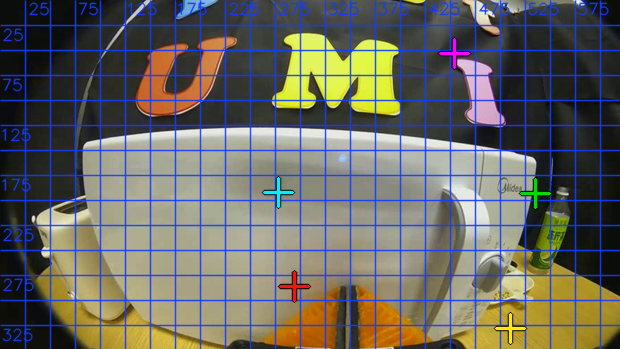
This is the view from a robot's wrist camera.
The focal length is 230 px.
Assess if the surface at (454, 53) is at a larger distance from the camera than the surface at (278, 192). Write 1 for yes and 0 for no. 1
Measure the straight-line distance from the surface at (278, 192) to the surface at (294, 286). 0.070 meters.
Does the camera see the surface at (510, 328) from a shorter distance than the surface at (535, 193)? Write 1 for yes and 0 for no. 1
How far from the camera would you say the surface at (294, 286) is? 0.127 meters.
